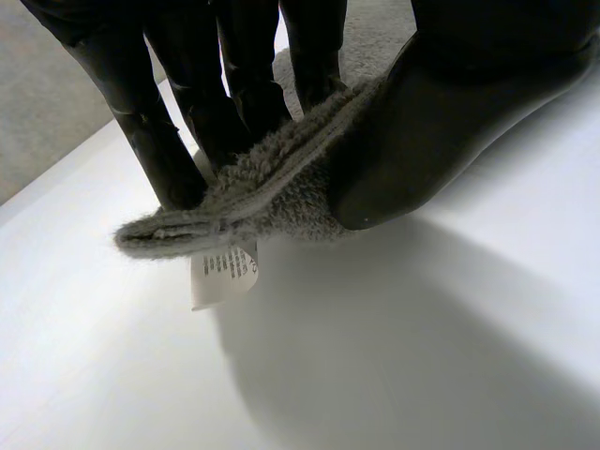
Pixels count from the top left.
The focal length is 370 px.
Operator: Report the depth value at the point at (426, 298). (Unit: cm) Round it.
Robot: 17 centimeters, roughly.
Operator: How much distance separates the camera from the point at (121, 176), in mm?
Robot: Somewhere near 434 millimeters.
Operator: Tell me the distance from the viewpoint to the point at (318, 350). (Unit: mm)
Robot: I'd say 179 millimeters.
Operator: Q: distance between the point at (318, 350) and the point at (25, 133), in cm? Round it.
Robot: Straight line: 62 centimeters.
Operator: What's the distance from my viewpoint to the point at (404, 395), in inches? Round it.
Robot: Roughly 6 inches.
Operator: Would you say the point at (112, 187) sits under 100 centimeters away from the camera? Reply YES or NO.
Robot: YES
